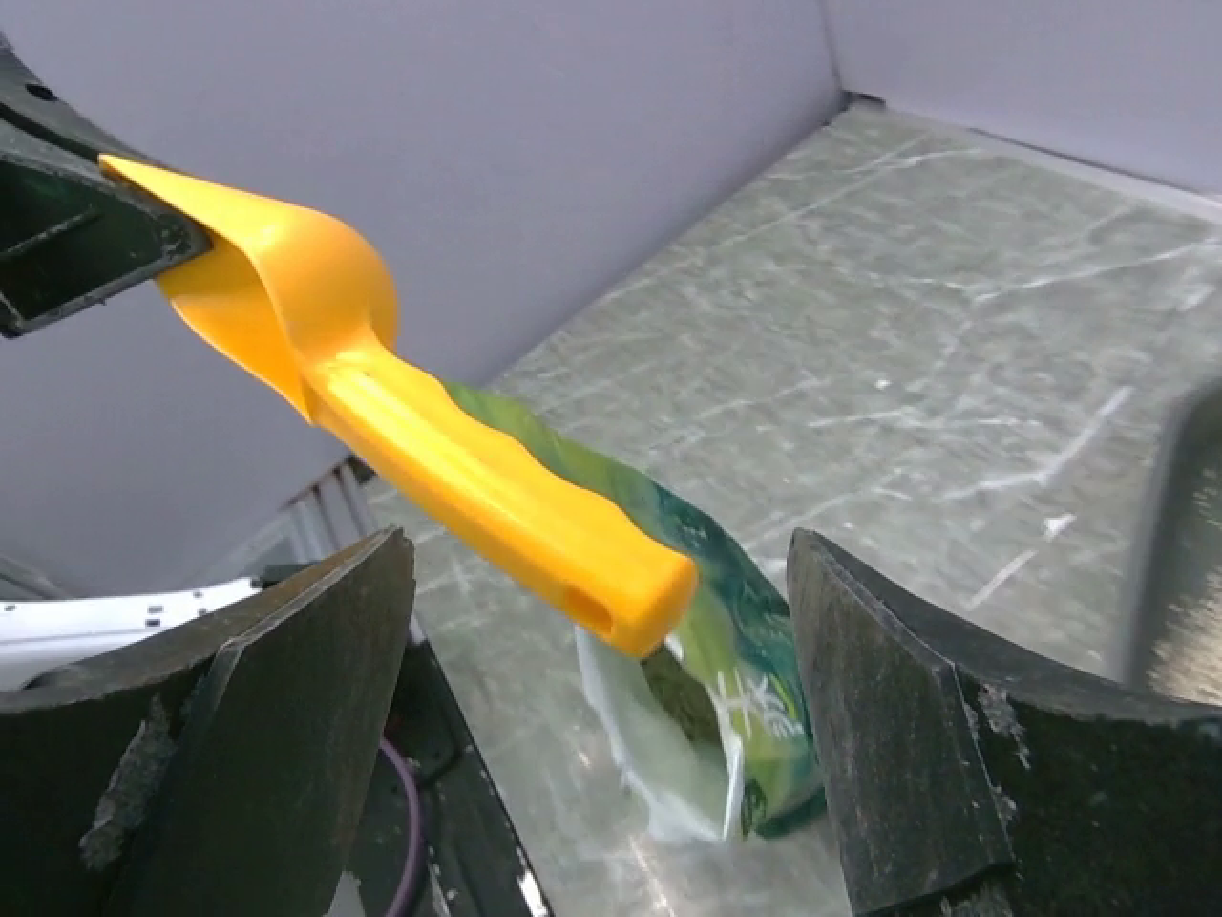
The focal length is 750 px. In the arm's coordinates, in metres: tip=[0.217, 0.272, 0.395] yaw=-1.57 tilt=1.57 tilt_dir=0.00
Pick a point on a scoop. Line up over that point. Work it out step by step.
Scoop: pixel (291, 295)
Where the gripper would land: (620, 574)
Gap right in the image ≈ -0.070 m
Gap up in the image ≈ 0.069 m
Image right, in the arm's axes = (cos(yaw), sin(yaw)) = (cos(-1.57), sin(-1.57)) = (0.001, -1.000)
Image up, in the arm's axes = (-sin(yaw), cos(yaw)) = (1.000, 0.001)
Move = gap right * image right + gap up * image up = -0.070 * (0.001, -1.000) + 0.069 * (1.000, 0.001) = (0.069, 0.070) m
Target = tip + move = (0.217, 0.272) + (0.069, 0.070) = (0.286, 0.342) m
Distance to move = sqrt(0.069^2 + 0.070^2) = 0.098 m
Already lined up (within 0.02 m)? 0.098 >= 0.02, so no
